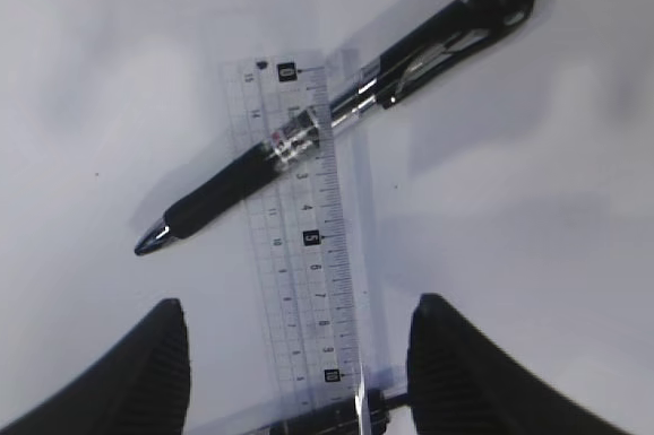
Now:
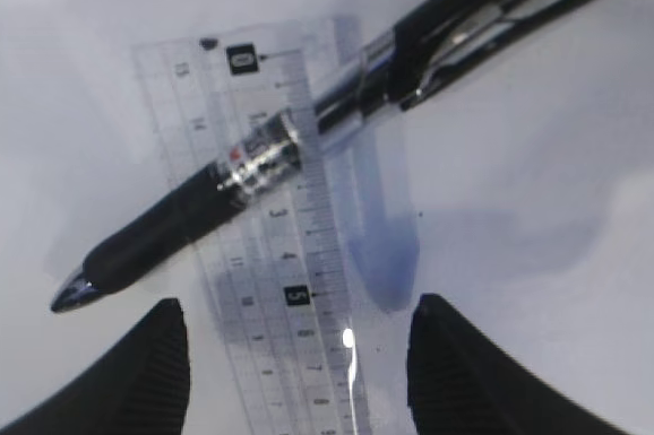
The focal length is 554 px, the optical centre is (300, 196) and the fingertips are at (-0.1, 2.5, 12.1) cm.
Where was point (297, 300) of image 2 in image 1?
[311, 241]
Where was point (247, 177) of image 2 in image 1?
[283, 151]
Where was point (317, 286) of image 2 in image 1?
[325, 230]
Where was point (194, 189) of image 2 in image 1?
[248, 160]
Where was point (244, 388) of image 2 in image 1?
[270, 312]
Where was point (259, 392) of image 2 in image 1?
[280, 315]
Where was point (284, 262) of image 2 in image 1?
[304, 212]
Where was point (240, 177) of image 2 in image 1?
[279, 151]
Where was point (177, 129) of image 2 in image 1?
[241, 117]
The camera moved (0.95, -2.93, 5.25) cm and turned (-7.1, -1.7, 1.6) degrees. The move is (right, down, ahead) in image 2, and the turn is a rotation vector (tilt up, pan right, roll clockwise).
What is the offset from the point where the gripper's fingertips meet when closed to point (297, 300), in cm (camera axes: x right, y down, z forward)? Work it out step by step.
Match in image 1: (311, 241)
Lens distortion: small
With the camera's turn undone = (311, 241) rotated by (7.1, 1.7, -1.6) degrees = (328, 172)
Disparity in y = 172 - 300 = -128 px
Pixels from centre = 172 - 196 = -24 px
Depth = (focal length × move down - pixels from centre × move ahead) / disparity = (554 × (-2.93) - (-24) × 5.25) / (-128) = (-1623.22 - (-126)) / (-128) = -1497.22 / (-128) = 11.7 cm
Right of the camera = (x - centre x) × depth / focal length = (297 - 300) × 11.7 / 554 = -0.1 cm
Down from the camera = (y - centre y) × depth / focal length = (300 - 196) × 11.7 / 554 = 2.2 cm
From the fingertips = (right, down, depth) - fingertips = (-0.1, 2.2, 11.7) - (-0.1, 2.5, 12.1) = (0.0, -0.3, -0.4) cm
Would the fingertips close on that exact spot? yes
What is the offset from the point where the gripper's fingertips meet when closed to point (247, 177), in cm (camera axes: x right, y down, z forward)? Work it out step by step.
Match in image 1: (283, 151)
Lens distortion: small
With the camera's turn undone = (283, 151) rotated by (7.1, 1.7, -1.6) degrees = (297, 81)
Disparity in y = 81 - 177 = -96 px
Pixels from centre = 81 - 196 = -115 px
Depth = (focal length × move down - pixels from centre × move ahead) / disparity = (554 × (-2.93) - (-115) × 5.25) / (-96) = (-1623.22 - (-603.75)) / (-96) = -1019.47 / (-96) = 10.6 cm
Right of the camera = (x - centre x) × depth / focal length = (247 - 300) × 10.6 / 554 = -1.0 cm
Down from the camera = (y - centre y) × depth / focal length = (177 - 196) × 10.6 / 554 = -0.4 cm
From the fingertips = (right, down, depth) - fingertips = (-1.0, -0.4, 10.6) - (-0.1, 2.5, 12.1) = (-0.9, -2.9, -1.5) cm
Would the fingertips close on that exact spot? no
